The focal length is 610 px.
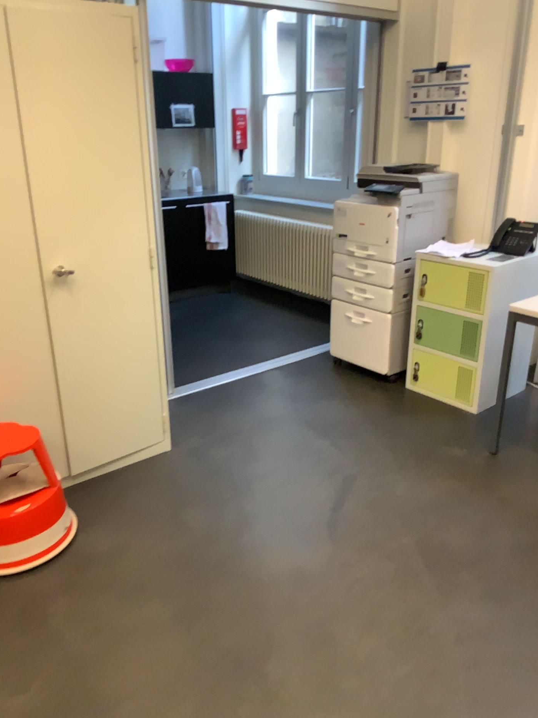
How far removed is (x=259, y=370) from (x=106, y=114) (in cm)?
195

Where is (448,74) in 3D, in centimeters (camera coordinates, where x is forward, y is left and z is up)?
(351, -104, 165)

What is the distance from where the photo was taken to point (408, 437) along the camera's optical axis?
3.07 metres

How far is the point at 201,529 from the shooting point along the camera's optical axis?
93.4 inches

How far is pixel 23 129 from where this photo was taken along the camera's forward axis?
213 centimetres

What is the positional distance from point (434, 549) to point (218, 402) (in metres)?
1.56

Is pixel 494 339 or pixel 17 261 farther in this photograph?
pixel 494 339

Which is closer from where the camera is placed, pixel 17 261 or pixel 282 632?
pixel 282 632

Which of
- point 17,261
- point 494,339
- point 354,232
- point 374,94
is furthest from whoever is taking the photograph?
point 374,94

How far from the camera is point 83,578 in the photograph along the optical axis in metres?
2.12

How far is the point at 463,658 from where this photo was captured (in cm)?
180

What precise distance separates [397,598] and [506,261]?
1774 mm

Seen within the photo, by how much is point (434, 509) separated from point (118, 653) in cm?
134

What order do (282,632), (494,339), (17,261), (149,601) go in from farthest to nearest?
(494,339)
(17,261)
(149,601)
(282,632)

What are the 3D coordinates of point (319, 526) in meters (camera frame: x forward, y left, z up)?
(2.38, -0.20, -0.65)

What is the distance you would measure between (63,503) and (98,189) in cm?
126

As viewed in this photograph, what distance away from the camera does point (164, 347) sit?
285 cm

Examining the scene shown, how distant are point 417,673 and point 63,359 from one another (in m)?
1.71

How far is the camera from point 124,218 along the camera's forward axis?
97.8 inches

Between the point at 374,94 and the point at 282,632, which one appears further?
the point at 374,94

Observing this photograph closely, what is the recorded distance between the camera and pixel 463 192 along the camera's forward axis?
3593 millimetres

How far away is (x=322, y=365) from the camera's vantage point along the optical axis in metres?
3.98

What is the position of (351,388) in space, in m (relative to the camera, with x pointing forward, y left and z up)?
(3.63, -0.49, -0.18)
